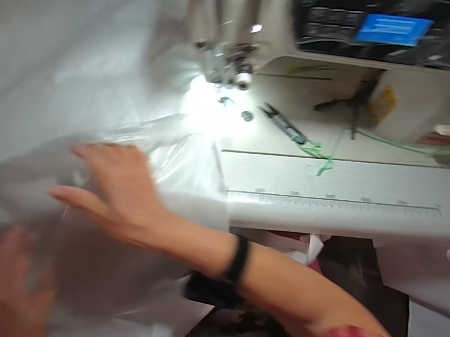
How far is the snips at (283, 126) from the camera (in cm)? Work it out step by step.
Edge pixels: (264, 104), (305, 142)
Real size ≈ 9.2 cm
Apparent size = √((305 - 264)² + (142 - 104)²) = 56 px
Focal length ≈ 230 px
Distance from the camera = focal length × real size / apparent size = 230 × 9.2 / 56 = 37.8 cm
